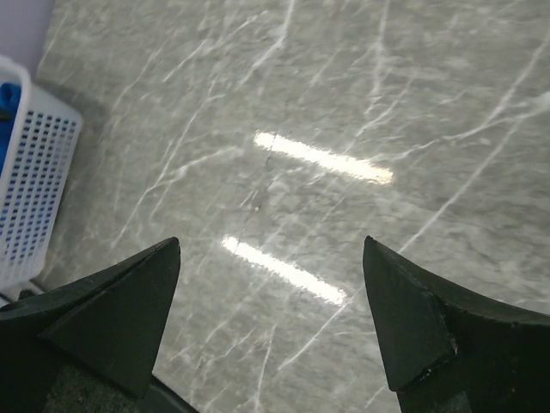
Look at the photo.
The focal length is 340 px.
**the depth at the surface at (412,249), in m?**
0.309

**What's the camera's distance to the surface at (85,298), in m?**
0.083

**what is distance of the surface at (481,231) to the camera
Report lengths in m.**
0.286

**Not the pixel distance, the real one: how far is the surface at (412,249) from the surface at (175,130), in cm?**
32.3

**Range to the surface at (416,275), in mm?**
100

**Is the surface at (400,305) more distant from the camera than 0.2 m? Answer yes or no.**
no

